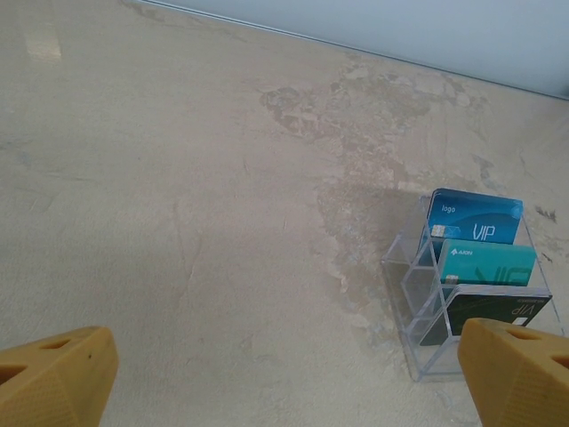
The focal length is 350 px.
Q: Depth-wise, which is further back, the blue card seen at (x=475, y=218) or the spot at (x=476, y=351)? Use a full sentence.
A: For the blue card seen at (x=475, y=218) versus the spot at (x=476, y=351), the deeper object is the blue card seen at (x=475, y=218).
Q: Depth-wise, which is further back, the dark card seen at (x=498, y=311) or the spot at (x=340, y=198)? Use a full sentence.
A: For the dark card seen at (x=498, y=311) versus the spot at (x=340, y=198), the deeper object is the spot at (x=340, y=198).
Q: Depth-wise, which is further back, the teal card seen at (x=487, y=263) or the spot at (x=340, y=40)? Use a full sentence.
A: For the teal card seen at (x=487, y=263) versus the spot at (x=340, y=40), the deeper object is the spot at (x=340, y=40).
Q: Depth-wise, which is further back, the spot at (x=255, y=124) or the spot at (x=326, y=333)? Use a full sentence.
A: For the spot at (x=255, y=124) versus the spot at (x=326, y=333), the deeper object is the spot at (x=255, y=124).
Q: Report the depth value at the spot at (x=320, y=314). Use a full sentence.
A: In camera coordinates, the spot at (x=320, y=314) has a depth of 250mm.
